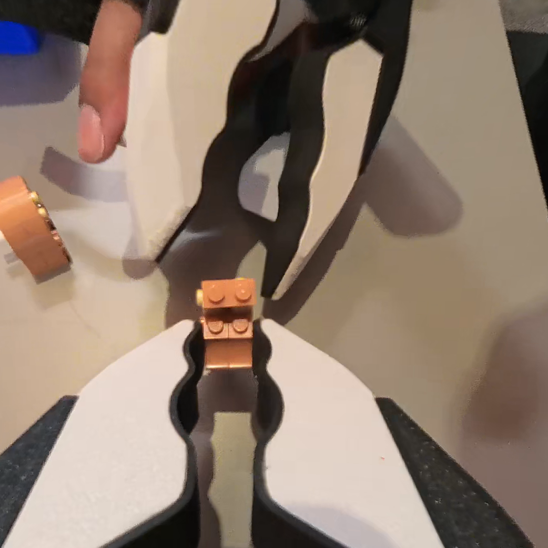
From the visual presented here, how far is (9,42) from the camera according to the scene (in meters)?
0.22

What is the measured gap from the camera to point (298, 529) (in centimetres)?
6.0

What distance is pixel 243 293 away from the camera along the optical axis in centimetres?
12.7

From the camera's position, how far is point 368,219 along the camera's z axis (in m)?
0.22

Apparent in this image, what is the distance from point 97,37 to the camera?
134mm

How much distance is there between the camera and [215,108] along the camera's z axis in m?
0.13

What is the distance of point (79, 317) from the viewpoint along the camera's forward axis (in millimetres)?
175

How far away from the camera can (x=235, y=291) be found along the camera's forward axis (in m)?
0.13

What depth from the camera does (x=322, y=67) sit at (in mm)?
159
